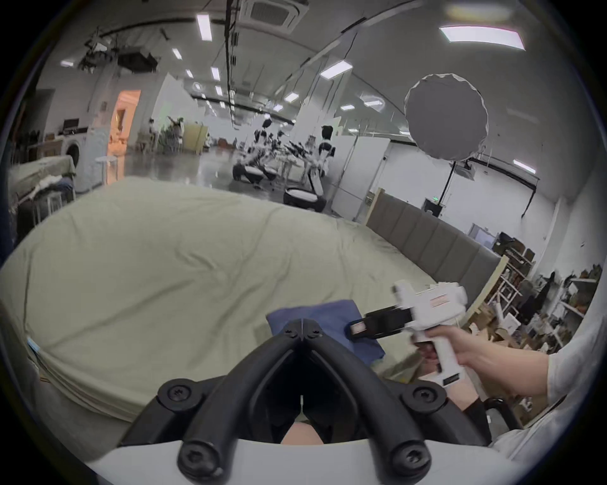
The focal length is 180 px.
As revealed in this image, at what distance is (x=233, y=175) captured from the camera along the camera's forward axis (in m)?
3.716

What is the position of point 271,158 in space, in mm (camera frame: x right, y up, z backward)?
(-973, 2573, -5027)

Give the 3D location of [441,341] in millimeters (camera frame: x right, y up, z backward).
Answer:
(244, -173, -223)

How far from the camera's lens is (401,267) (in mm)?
915

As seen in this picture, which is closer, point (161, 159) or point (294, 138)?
point (161, 159)

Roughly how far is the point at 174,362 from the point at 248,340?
13.5 centimetres

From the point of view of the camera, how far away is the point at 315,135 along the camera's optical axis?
18.694ft

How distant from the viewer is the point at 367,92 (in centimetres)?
577.1

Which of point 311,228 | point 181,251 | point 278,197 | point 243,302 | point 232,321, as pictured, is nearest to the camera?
point 232,321

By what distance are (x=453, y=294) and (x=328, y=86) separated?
24.577 ft

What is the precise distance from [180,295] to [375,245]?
1.087 m

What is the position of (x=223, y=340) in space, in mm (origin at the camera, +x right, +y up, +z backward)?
(-137, -165, -257)

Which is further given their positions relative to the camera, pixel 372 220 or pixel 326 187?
pixel 326 187

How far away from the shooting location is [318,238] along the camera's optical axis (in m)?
0.864

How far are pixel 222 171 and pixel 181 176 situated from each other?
170.0cm

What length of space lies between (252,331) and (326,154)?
281.5cm

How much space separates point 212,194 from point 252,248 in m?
0.600

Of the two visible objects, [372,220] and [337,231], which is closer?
[337,231]

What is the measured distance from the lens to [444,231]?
91.4 cm

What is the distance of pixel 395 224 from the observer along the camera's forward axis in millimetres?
1282

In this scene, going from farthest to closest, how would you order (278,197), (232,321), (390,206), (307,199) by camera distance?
1. (278,197)
2. (307,199)
3. (390,206)
4. (232,321)

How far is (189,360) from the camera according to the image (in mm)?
199

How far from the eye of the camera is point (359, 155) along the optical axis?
324.7 centimetres
